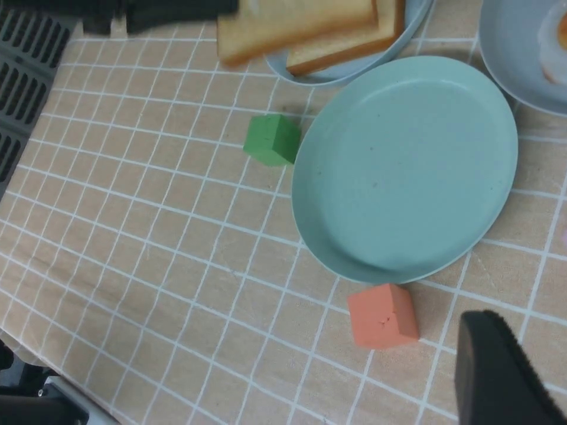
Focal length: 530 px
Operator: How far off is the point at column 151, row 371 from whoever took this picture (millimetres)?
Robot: That's 517 mm.
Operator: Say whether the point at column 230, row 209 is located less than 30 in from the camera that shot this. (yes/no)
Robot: yes
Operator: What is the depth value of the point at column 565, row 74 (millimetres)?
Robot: Somewhere near 369 mm.
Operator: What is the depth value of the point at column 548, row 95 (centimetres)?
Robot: Close to 37.2 cm.
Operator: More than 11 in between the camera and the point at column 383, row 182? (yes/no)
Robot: yes
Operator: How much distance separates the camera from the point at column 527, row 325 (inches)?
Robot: 13.1 in from the camera.
